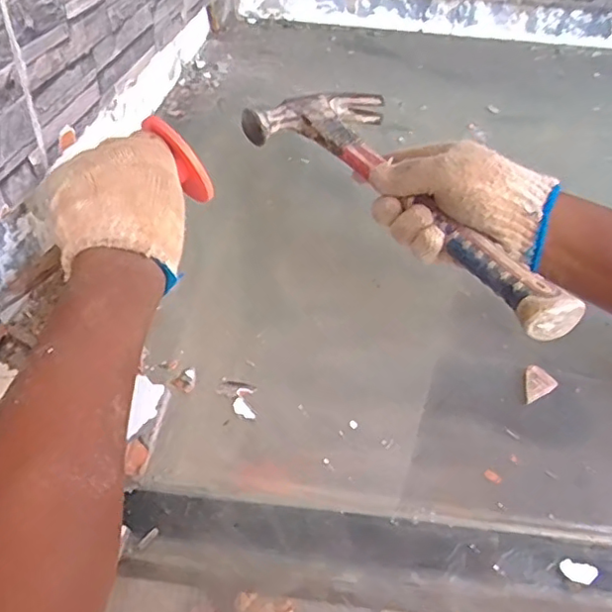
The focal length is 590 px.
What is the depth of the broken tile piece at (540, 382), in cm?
42.8
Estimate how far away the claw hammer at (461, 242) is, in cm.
46.2
